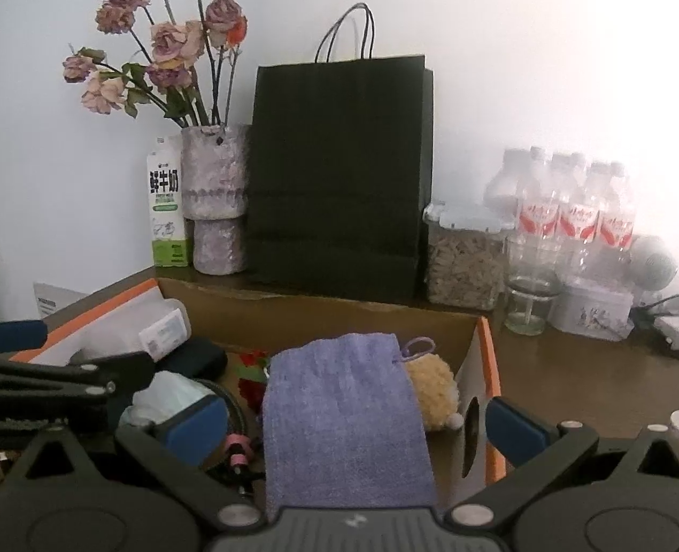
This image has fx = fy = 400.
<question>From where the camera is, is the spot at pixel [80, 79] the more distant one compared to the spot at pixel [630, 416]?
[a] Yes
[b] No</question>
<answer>[a]</answer>
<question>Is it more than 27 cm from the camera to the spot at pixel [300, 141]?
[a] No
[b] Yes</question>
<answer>[b]</answer>
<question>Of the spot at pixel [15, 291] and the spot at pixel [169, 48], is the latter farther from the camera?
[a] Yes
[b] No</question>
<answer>[b]</answer>
